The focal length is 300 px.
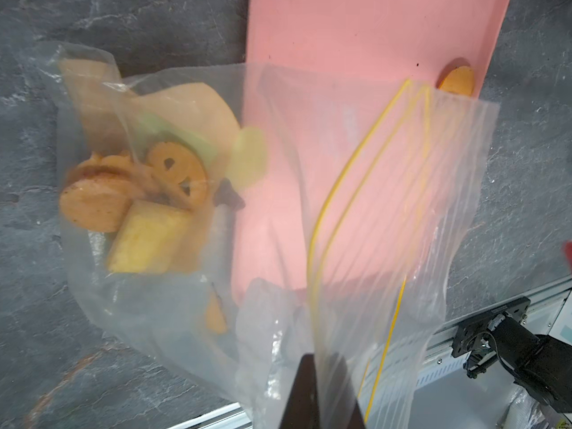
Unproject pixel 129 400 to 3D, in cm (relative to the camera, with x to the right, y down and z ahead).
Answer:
(-12.7, 14.3, 26.9)

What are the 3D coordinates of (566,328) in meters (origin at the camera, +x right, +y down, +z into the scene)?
(0.662, 0.252, 0.640)

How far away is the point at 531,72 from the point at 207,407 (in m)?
0.47

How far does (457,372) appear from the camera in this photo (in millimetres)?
534

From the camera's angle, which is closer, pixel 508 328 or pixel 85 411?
pixel 85 411

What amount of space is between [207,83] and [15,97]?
92 millimetres

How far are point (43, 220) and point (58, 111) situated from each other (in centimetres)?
6.1

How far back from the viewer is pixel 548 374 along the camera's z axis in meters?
0.40

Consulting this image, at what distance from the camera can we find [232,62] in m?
0.19

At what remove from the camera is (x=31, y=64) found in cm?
16.0

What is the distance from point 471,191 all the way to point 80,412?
0.42m

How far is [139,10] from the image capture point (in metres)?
0.16

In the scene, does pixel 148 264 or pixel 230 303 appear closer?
pixel 148 264

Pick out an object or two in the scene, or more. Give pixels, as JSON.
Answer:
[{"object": "resealable bag", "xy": [375, 221]}]

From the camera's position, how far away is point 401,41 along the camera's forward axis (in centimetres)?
21.9

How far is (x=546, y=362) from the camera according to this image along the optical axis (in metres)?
0.41

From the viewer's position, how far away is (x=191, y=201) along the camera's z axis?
195 millimetres

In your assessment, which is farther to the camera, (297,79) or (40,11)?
(297,79)
